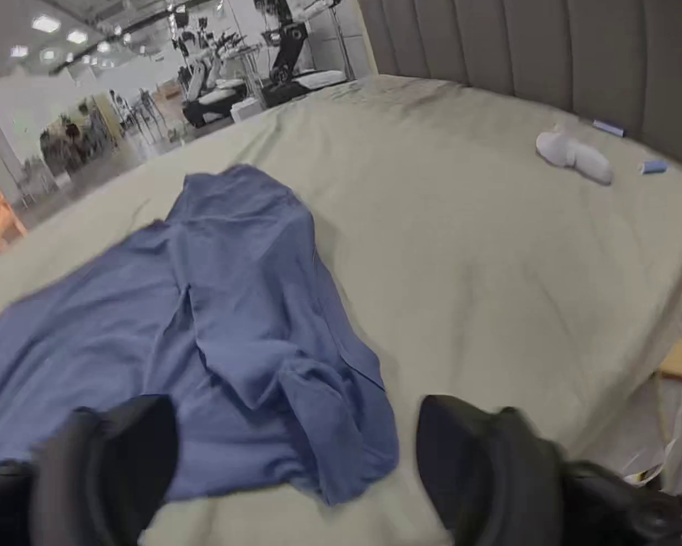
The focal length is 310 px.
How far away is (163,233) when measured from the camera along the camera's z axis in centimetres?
42.2

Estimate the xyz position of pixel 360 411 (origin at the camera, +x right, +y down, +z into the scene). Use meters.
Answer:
(0.014, 0.090, 0.194)

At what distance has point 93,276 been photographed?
0.402 meters

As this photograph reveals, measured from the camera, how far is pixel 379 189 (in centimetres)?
40.6

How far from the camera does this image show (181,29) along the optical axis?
2732 mm

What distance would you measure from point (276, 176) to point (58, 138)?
710.4cm

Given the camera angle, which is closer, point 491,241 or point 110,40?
point 491,241

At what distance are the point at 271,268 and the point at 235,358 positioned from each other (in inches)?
4.30

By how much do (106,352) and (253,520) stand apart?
9.66 inches

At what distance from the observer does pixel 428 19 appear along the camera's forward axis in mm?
681

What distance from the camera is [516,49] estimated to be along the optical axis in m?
0.524

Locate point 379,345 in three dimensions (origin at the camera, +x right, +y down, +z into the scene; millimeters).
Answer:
(30, 55, 237)

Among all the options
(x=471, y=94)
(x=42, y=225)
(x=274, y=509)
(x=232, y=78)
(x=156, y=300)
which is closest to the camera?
(x=274, y=509)

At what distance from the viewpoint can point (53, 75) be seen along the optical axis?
13.177 feet

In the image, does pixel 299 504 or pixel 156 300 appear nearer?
pixel 299 504

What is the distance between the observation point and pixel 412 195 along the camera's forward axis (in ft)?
1.256

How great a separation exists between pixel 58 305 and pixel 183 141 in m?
3.607

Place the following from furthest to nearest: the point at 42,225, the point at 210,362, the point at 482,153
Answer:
1. the point at 42,225
2. the point at 482,153
3. the point at 210,362

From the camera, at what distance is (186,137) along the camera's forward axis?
3328mm

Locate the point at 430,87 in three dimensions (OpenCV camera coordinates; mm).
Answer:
(264, -508, 762)

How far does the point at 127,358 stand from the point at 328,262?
9.11 inches

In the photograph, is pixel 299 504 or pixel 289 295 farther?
pixel 289 295

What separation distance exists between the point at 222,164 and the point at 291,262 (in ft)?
1.475
